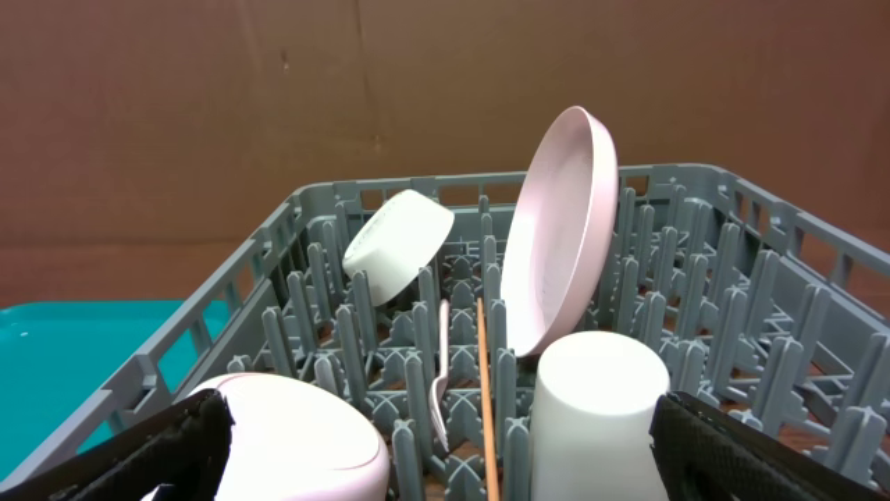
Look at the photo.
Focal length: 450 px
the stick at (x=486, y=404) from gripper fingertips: 227 mm.
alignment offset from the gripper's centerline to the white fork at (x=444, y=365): Right: 1 mm, down: 149 mm.
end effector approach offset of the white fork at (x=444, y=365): 200 mm.
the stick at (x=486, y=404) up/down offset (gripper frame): Down: 153 mm.
